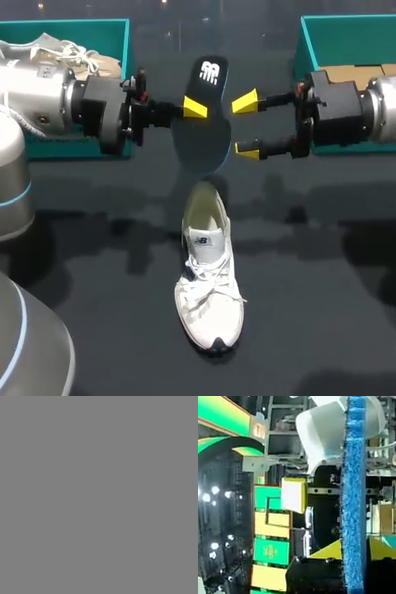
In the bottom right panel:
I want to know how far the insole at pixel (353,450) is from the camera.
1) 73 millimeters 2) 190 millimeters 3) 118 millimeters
1)
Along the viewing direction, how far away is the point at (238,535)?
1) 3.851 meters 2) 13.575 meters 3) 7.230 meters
3)
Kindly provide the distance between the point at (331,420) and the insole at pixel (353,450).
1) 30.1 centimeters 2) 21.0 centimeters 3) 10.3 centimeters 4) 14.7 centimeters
1)
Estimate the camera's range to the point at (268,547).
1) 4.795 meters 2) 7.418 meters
2)
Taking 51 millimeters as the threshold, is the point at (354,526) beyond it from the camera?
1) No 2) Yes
2)
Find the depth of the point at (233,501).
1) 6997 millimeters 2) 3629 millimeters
1)
